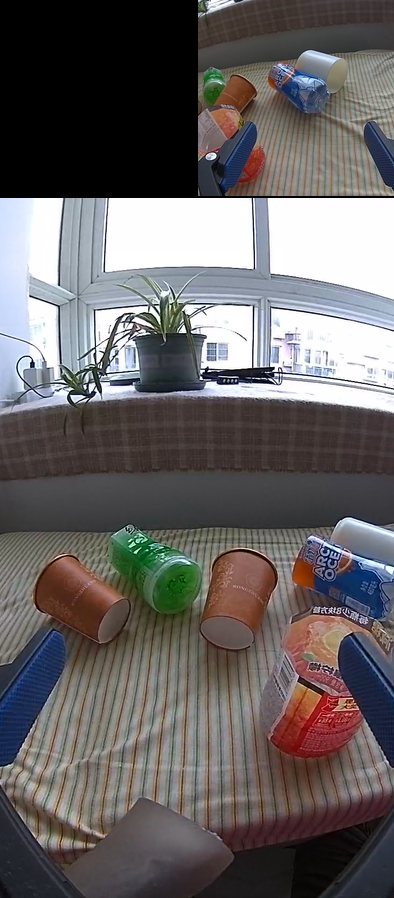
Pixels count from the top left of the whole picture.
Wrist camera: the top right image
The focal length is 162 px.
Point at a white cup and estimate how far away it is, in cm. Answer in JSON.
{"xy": [324, 69], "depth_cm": 29.4}
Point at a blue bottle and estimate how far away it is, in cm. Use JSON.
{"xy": [299, 88], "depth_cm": 26.5}
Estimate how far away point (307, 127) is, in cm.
26.8
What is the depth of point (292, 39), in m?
0.543
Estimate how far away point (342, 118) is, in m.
0.274
